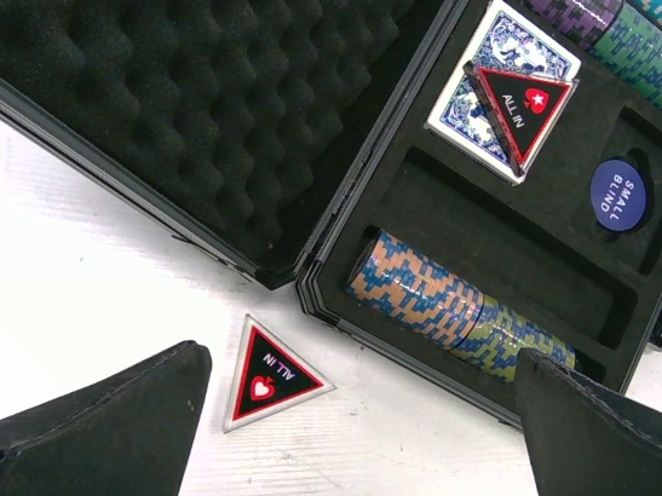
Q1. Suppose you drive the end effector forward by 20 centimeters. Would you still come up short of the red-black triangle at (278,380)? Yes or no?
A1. No.

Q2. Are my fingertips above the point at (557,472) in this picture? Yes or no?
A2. Yes.

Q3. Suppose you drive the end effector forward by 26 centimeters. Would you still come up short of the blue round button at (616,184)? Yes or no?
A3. No.

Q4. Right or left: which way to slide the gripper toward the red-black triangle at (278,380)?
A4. left

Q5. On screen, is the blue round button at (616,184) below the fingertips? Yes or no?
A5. No.

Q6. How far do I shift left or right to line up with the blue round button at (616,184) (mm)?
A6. 163 to the right

